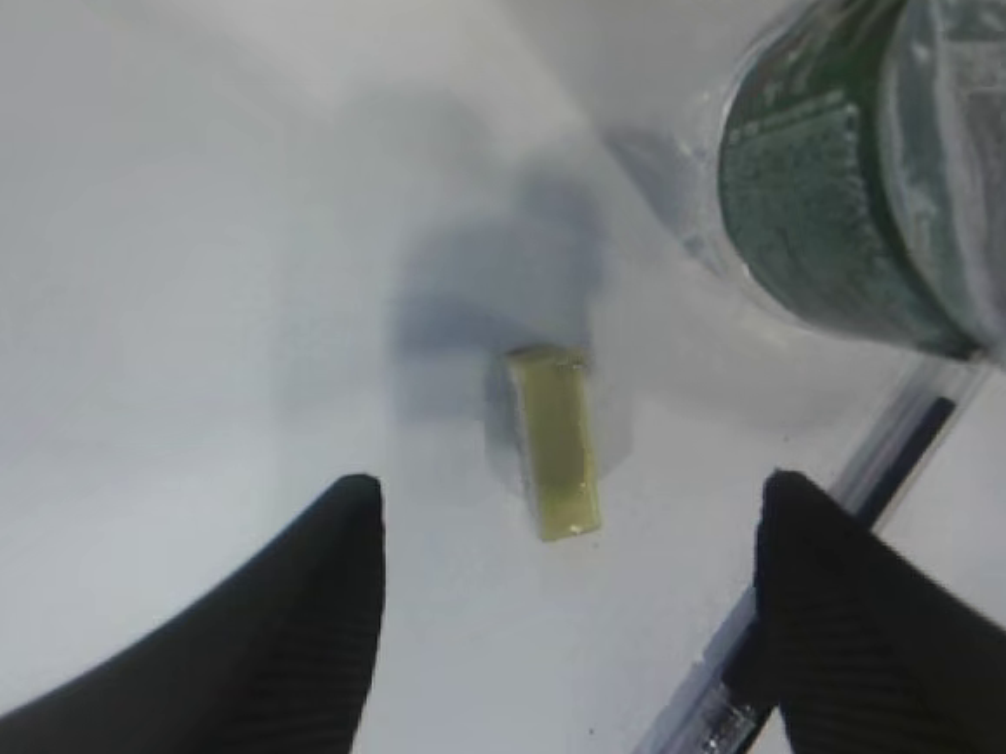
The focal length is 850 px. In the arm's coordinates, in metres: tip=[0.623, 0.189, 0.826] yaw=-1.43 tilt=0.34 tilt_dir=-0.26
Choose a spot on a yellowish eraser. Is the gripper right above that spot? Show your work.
Yellowish eraser: at (558, 442)
Spot straight below the gripper: (547, 481)
Gap right in the image: about 0.002 m
Gap up in the image: about 0.007 m
Image right, in the arm's axes = (cos(yaw), sin(yaw)) = (cos(-1.43), sin(-1.43)) = (0.140, -0.990)
Image up, in the arm's axes = (-sin(yaw), cos(yaw)) = (0.990, 0.140)
Move = gap right * image right + gap up * image up = 0.002 * (0.140, -0.990) + 0.007 * (0.990, 0.140) = (0.007, -0.001) m
Target = tip + move = (0.623, 0.189) + (0.007, -0.001) = (0.630, 0.188) m
Distance to move = sqrt(0.007^2 + (-0.001)^2) = 0.007 m
Lined up (within 0.02 m)? 0.007 < 0.02, so yes
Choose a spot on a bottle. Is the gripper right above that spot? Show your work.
Bottle: at (902, 164)
Spot straight below the gripper: (547, 481)
Gap right in the image: about 0.028 m
Gap up in the image: about 0.049 m
Image right, in the arm's axes = (cos(yaw), sin(yaw)) = (cos(-1.43), sin(-1.43)) = (0.140, -0.990)
Image up, in the arm's axes = (-sin(yaw), cos(yaw)) = (0.990, 0.140)
Move = gap right * image right + gap up * image up = 0.028 * (0.140, -0.990) + 0.049 * (0.990, 0.140) = (0.052, -0.021) m
Target = tip + move = (0.623, 0.189) + (0.052, -0.021) = (0.675, 0.168) m
Distance to move = sqrt(0.052^2 + (-0.021)^2) = 0.056 m
Lined up (within 0.02 m)? 0.056 >= 0.02, so no
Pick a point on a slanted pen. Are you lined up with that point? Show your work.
Slanted pen: at (871, 478)
Spot straight below the gripper: (547, 481)
Gap right in the image: about 0.070 m
Gap up in the image: about -0.006 m
Image right, in the arm's axes = (cos(yaw), sin(yaw)) = (cos(-1.43), sin(-1.43)) = (0.140, -0.990)
Image up, in the arm's axes = (-sin(yaw), cos(yaw)) = (0.990, 0.140)
Move = gap right * image right + gap up * image up = 0.070 * (0.140, -0.990) + (-0.006) * (0.990, 0.140) = (0.004, -0.070) m
Target = tip + move = (0.623, 0.189) + (0.004, -0.070) = (0.627, 0.119) m
Distance to move = sqrt(0.004^2 + (-0.070)^2) = 0.070 m
Lined up (within 0.02 m)? 0.070 >= 0.02, so no
